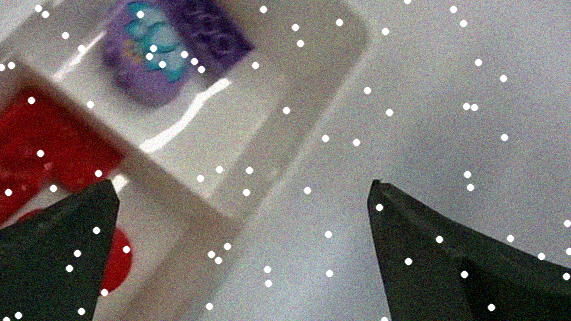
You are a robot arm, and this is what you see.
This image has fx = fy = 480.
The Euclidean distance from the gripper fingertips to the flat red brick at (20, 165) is 15.0 cm.
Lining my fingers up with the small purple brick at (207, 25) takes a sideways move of 2.7 cm left.
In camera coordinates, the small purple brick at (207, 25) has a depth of 31.0 cm.
